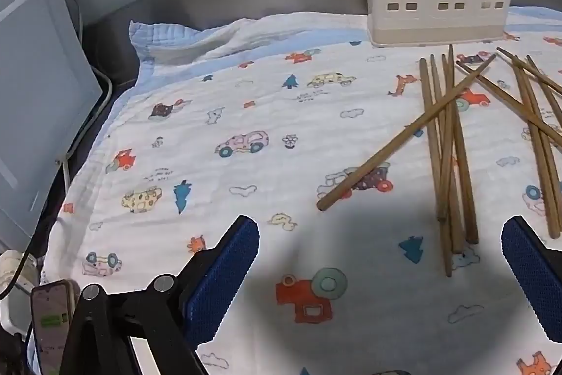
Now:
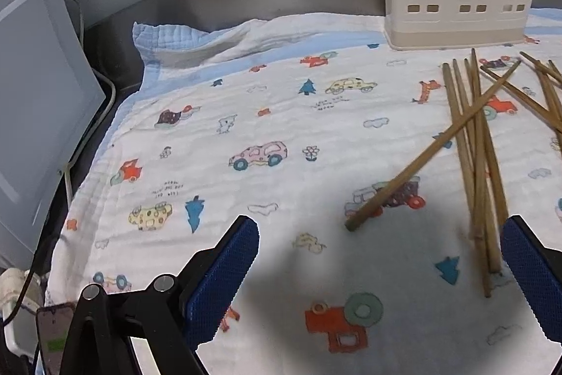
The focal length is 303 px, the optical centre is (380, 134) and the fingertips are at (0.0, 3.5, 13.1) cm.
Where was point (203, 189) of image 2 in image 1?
[190, 175]
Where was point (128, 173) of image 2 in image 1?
[122, 161]
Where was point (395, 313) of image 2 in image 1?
[359, 288]
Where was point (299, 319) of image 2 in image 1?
[270, 291]
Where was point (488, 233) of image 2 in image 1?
[452, 216]
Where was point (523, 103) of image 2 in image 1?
[496, 96]
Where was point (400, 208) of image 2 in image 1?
[369, 191]
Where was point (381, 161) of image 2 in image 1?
[354, 148]
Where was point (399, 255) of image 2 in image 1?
[365, 233]
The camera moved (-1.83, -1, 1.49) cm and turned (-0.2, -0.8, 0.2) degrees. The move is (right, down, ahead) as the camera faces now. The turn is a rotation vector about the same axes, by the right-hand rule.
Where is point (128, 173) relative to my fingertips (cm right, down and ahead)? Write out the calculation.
Same point in image 1: (122, 161)
Lens distortion: too large to triangulate
Depth by eye ≈ 22.1 cm
Right of the camera ≈ -25.0 cm
Down from the camera ≈ 3.9 cm
Offset = (right, down, depth) - fingertips = (-25.0, 3.9, 22.1) - (0.0, 3.5, 13.1) = (-25.0, 0.4, 9.0) cm
Is that point where the fingertips would close? no
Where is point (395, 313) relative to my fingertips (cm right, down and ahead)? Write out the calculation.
Same point in image 1: (359, 288)
Lens distortion: too large to triangulate
Depth by eye ≈ 14.8 cm
Right of the camera ≈ 0.9 cm
Down from the camera ≈ 10.1 cm
Offset = (right, down, depth) - fingertips = (0.9, 10.1, 14.8) - (0.0, 3.5, 13.1) = (0.9, 6.6, 1.7) cm
Is that point where the fingertips would close? no
